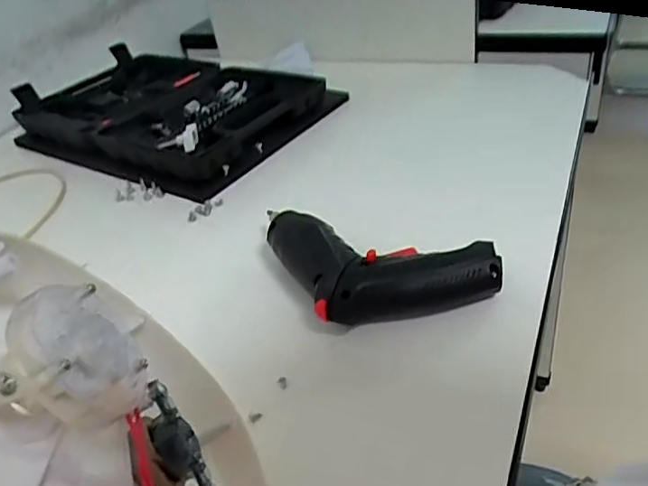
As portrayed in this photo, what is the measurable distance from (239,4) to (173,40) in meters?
0.269

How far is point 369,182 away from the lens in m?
0.674

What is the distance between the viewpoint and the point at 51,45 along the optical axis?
0.772 m

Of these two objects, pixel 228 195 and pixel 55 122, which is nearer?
pixel 228 195

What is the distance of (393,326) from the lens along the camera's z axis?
363 mm

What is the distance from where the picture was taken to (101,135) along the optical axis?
59.0 cm

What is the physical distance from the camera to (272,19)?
76.5cm

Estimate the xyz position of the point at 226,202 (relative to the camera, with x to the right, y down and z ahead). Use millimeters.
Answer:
(-91, -38, 527)

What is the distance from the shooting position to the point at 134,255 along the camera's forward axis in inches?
19.12

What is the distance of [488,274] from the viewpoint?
35.3 cm

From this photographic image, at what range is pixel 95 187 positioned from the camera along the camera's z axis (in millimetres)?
580

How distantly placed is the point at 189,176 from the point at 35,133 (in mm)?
274

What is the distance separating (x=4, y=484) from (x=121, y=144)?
440mm

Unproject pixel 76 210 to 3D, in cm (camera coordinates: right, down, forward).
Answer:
(-24.4, -3.3, 56.1)

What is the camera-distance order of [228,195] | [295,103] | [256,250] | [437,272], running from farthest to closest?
1. [295,103]
2. [228,195]
3. [256,250]
4. [437,272]

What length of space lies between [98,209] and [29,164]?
176 mm

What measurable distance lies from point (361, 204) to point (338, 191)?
0.046 meters

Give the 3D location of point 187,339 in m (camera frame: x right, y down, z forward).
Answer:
(-0.094, 0.067, 0.390)

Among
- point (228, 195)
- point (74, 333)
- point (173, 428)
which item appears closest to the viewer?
point (74, 333)

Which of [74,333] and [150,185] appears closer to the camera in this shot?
[74,333]

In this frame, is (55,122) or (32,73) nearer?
(55,122)

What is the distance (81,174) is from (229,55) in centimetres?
36.0

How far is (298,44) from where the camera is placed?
76.2cm
